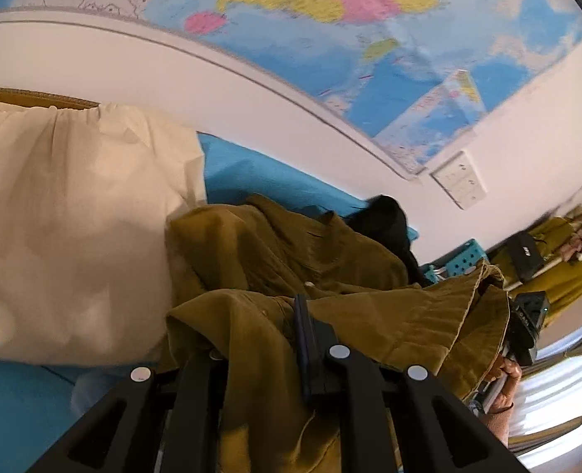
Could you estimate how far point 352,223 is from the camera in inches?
18.42

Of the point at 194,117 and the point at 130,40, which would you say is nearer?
the point at 130,40

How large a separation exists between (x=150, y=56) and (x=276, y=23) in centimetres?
12.8

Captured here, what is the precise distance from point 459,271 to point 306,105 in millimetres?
896

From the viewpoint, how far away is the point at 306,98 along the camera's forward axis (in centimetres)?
26.9

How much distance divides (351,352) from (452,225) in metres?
0.742

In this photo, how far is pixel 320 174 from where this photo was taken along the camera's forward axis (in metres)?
0.400

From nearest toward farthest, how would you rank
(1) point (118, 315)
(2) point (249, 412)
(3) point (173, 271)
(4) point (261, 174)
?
(2) point (249, 412) < (1) point (118, 315) < (3) point (173, 271) < (4) point (261, 174)

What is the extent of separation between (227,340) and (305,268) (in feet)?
0.818

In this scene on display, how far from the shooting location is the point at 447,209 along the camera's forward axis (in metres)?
0.561

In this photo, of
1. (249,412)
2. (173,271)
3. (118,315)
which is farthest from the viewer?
(173,271)

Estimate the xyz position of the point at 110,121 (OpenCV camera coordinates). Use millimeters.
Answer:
(-160, -104, 170)

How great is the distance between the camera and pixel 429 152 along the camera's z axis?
1.234 ft

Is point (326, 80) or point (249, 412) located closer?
point (249, 412)

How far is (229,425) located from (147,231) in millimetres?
152

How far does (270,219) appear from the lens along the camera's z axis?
13.05 inches

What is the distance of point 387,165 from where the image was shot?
0.398 metres

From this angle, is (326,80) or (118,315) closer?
(118,315)

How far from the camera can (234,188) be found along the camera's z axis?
0.343 metres

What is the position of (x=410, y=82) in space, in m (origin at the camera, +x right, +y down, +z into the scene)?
(0.154, -0.191, 0.253)

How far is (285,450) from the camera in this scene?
0.063 m

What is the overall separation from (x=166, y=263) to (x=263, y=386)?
13.7 centimetres

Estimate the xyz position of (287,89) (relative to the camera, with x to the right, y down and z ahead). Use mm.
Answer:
(-2, -165, 254)
